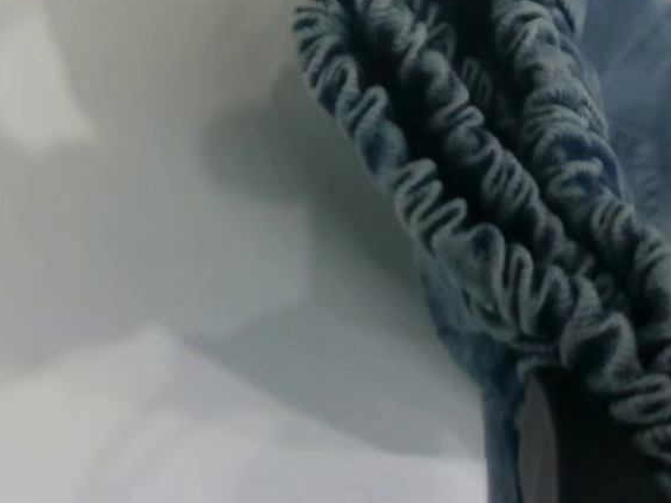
camera depth of the surface at (545, 412): 11.2cm
camera depth of the surface at (590, 477): 9.1cm
camera depth of the surface at (571, 394): 11.4cm
camera depth of the surface at (598, 436): 10.2cm
camera depth of the surface at (579, 433): 10.2cm
camera depth of the surface at (602, 397): 11.4cm
sensor-to-surface at (556, 396) distance: 11.4cm
the surface at (598, 436) to the surface at (590, 477) straight line: 1.2cm
